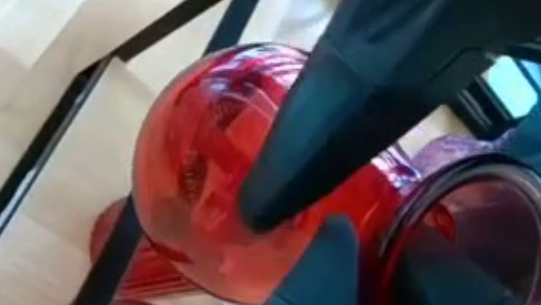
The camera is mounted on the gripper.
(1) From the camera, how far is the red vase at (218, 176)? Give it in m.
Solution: 0.141 meters
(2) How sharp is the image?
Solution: Somewhat soft and blurry.
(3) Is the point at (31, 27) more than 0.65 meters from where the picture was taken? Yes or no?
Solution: no
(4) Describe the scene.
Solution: A shiny, rounded red glass object is seen close up, with dark gripper fingers in front of it. A pale wood-look surface crossed by dark strips lies behind it, and a round glass rim shows at the lower right.
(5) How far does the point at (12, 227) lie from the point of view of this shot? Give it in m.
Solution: 0.308 meters
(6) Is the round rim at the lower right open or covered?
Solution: The round rim is open, with no lid on it.
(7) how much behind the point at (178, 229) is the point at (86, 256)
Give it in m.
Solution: 0.186 meters
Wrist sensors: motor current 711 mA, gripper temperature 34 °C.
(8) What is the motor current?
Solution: 711 mA
